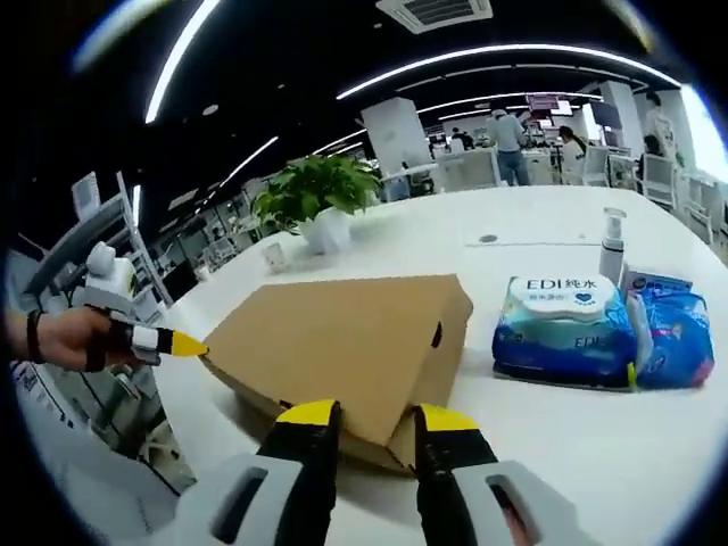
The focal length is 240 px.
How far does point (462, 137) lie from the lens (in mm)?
4393

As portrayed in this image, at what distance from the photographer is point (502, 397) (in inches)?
7.05

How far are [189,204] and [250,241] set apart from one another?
87.36 inches

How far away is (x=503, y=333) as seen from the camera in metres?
0.187

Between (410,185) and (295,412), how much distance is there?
14.716ft

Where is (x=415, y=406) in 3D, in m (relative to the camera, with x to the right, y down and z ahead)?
(0.022, 0.063, 0.122)

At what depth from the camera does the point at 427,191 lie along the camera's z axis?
13.282 feet

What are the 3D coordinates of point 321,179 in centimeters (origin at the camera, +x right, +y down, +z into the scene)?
(-15.1, -31.2, 59.5)

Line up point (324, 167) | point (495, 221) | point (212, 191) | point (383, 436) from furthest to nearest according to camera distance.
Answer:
point (212, 191) > point (324, 167) > point (495, 221) > point (383, 436)

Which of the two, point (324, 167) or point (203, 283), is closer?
point (324, 167)

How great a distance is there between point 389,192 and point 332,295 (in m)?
4.176

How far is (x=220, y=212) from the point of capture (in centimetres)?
496.9

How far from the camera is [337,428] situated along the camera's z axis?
0.311 ft

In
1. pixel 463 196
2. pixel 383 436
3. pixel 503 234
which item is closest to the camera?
pixel 383 436

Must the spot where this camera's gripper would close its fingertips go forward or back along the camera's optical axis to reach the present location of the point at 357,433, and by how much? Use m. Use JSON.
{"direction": "back", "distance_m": 0.021}

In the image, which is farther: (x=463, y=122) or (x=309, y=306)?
(x=463, y=122)

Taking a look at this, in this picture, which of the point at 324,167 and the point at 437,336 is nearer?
the point at 437,336

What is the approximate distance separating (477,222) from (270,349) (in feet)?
1.831

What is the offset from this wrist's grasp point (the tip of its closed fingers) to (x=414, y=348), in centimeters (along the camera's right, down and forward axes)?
(1.2, -2.1, 1.5)

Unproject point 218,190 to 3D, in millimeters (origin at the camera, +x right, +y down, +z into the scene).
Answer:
(-4007, -2614, 4760)

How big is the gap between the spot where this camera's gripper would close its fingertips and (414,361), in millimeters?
21

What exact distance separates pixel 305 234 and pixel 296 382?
0.622 meters

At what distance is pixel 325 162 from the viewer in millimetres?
602

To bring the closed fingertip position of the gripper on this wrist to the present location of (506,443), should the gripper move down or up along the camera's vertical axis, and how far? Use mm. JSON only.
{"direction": "down", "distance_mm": 63}

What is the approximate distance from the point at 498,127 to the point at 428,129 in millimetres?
4083

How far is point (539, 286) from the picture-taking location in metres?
0.192

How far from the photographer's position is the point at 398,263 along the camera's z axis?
0.492 metres
